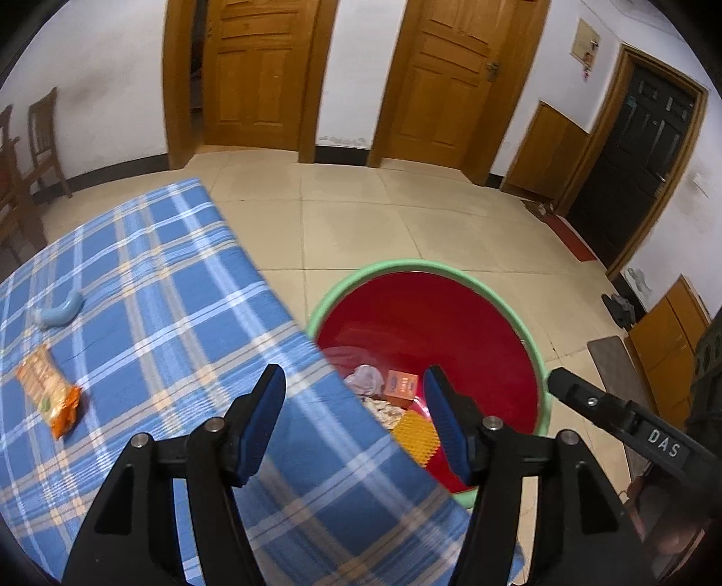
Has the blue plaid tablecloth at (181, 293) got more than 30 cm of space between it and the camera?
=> Nope.
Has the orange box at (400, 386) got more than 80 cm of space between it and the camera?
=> Nope.
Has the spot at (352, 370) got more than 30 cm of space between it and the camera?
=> Yep.
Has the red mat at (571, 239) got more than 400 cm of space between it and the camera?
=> Nope.
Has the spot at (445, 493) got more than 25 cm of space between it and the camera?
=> Nope.
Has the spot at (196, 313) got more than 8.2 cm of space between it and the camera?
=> Yep.
